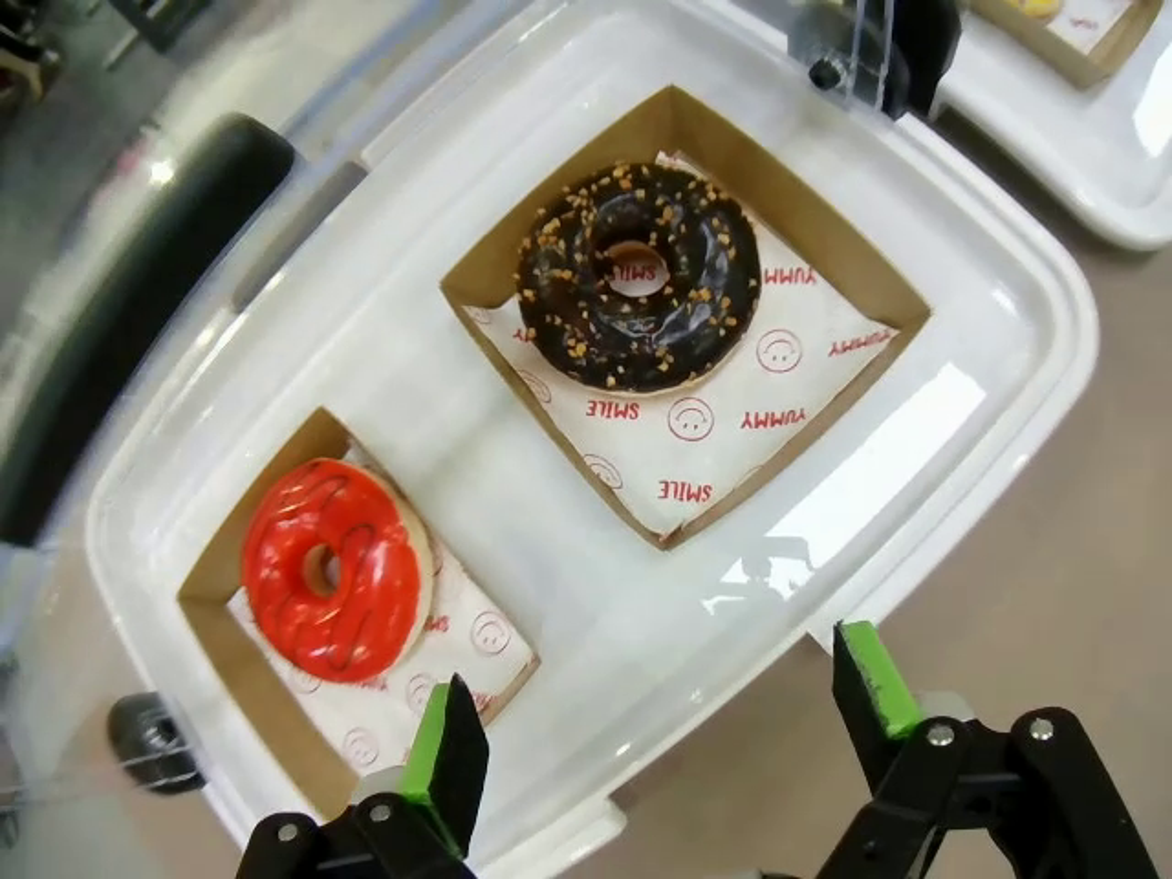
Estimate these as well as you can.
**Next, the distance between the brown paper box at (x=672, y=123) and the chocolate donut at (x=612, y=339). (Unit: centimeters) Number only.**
10.0

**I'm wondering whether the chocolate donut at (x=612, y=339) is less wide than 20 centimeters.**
Yep.

